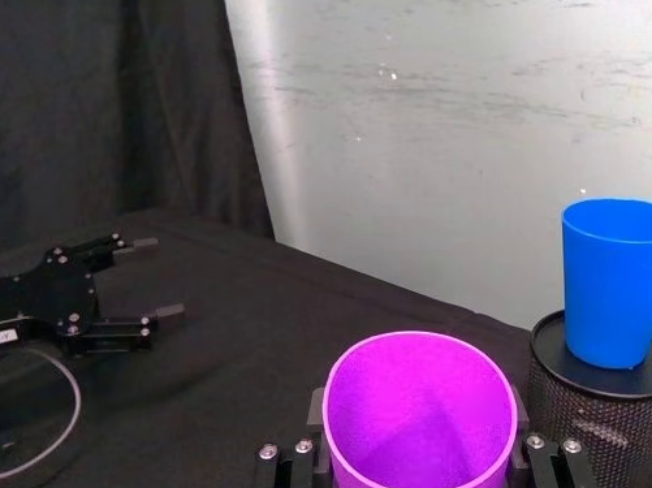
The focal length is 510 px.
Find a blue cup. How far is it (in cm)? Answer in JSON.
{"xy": [622, 244], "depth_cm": 24.4}
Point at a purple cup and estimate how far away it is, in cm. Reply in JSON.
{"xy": [421, 409], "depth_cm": 16.8}
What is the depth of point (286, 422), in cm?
38.9
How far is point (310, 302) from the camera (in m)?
0.548
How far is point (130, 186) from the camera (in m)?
0.853
